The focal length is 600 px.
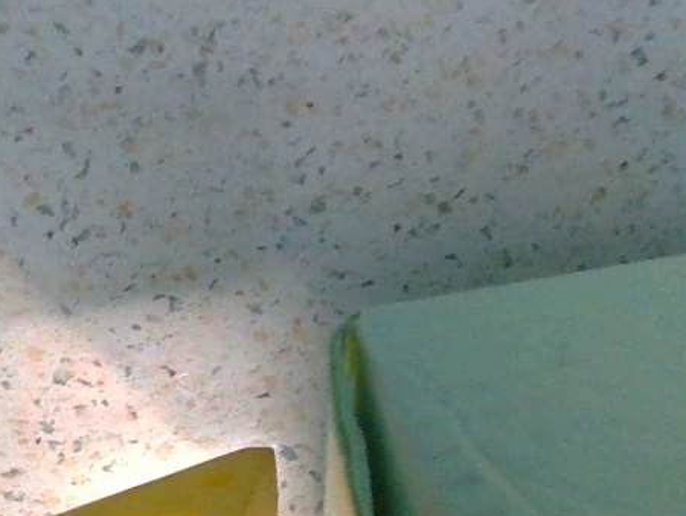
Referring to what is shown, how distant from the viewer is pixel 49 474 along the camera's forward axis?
0.412 feet

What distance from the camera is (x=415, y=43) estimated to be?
0.412 feet

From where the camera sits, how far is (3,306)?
0.116m

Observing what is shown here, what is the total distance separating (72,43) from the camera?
0.110 metres

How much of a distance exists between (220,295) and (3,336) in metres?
0.044

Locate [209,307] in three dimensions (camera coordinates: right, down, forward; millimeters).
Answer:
(-29, 11, 127)

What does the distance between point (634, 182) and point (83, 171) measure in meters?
0.126

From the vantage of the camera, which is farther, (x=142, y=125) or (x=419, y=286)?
(x=419, y=286)

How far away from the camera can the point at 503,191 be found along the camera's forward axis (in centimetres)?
13.8

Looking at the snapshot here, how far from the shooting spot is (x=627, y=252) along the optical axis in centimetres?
15.0

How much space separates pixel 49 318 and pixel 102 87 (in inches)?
1.86

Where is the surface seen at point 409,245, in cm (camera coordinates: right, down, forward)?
(1.5, -0.3, 13.5)

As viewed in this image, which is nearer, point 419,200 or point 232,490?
point 232,490

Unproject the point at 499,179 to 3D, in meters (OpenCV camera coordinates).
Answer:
(0.036, -0.018, 0.137)

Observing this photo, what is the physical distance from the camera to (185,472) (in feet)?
0.262

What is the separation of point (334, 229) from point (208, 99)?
0.123 ft

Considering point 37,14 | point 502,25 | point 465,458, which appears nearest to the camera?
point 465,458

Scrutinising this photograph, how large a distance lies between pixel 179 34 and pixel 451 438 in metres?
0.089

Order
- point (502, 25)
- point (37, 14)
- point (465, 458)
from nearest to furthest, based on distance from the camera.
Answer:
point (465, 458), point (37, 14), point (502, 25)

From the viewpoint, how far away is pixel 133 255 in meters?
0.121

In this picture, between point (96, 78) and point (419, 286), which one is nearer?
point (96, 78)

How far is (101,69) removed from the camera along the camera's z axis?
0.367 feet
